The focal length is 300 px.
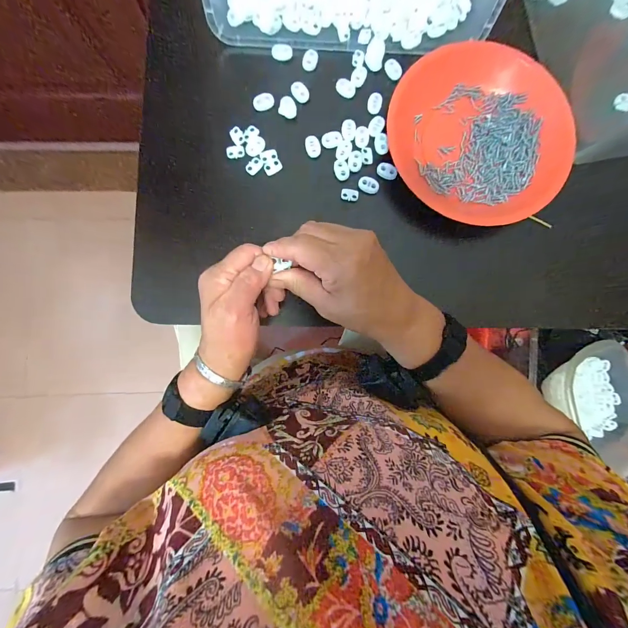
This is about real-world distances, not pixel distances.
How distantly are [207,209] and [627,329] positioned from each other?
76.1 cm

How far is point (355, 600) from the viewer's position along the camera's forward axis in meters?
0.154

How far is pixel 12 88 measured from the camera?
3.229ft

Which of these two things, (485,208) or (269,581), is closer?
(269,581)

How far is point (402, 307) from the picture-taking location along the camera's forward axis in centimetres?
25.3

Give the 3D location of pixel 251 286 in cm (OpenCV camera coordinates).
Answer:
(-5.0, -2.2, 24.0)

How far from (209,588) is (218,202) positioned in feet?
1.042

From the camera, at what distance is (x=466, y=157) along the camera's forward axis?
32.8 cm

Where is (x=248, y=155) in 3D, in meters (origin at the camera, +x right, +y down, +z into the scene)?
(-0.070, -0.170, 0.322)

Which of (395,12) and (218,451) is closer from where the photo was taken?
(218,451)

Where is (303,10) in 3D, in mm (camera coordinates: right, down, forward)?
(-12, -324, 320)

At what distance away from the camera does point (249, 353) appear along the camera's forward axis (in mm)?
254

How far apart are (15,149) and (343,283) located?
144.5 centimetres

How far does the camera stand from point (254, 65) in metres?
0.326

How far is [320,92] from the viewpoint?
0.329 m

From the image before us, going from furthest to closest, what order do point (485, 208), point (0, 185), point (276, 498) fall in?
point (0, 185), point (485, 208), point (276, 498)

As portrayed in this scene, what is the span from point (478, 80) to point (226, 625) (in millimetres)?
508

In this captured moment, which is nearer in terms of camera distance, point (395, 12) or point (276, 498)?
point (276, 498)

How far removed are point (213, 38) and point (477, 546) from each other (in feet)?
1.615

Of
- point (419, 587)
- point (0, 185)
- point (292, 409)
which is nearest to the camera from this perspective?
point (419, 587)

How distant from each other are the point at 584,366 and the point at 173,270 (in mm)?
694

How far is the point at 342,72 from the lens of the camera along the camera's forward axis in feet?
1.089

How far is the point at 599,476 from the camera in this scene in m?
0.226
